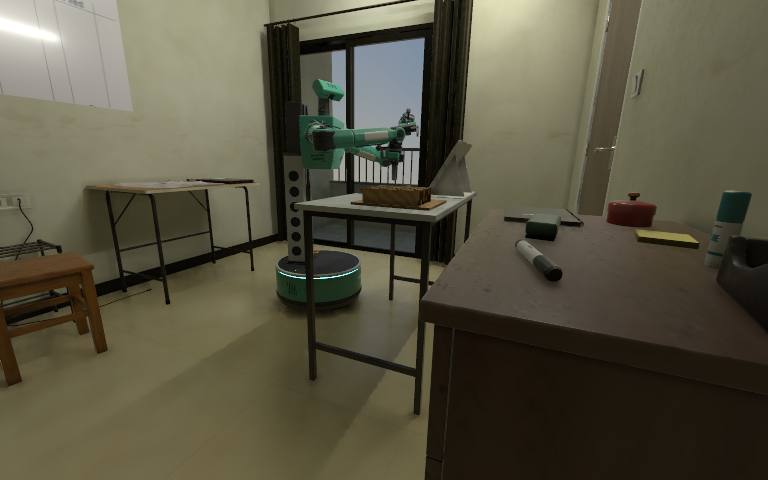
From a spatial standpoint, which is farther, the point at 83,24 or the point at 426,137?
the point at 426,137

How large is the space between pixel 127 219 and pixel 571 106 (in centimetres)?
341.4

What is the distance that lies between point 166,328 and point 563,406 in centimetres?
210.6

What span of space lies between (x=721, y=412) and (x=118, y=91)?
3.054 m

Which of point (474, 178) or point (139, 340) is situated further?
point (474, 178)

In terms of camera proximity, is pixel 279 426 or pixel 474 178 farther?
pixel 474 178

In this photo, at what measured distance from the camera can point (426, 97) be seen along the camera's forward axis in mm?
2907

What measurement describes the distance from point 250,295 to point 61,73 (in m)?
1.729

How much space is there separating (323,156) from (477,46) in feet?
5.705

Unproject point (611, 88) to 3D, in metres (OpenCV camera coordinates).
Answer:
(1.197, -0.797, 1.703)

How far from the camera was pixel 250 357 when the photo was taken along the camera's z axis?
1578mm

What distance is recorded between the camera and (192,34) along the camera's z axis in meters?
2.622

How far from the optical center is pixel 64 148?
1.974 m

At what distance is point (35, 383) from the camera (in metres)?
1.367

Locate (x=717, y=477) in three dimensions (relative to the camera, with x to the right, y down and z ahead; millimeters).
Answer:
(253, 180, 245)

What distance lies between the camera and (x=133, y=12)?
7.307ft

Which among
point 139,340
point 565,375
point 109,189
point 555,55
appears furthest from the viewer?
point 555,55

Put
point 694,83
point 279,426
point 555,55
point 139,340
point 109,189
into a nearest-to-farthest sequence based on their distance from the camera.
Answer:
point 694,83
point 279,426
point 139,340
point 109,189
point 555,55

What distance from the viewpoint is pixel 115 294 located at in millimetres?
2259

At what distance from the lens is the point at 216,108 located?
289.6 centimetres

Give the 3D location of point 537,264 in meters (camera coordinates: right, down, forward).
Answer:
(0.176, 0.028, 0.372)

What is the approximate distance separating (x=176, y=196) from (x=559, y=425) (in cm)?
304.9

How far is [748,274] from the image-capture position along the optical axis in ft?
0.951
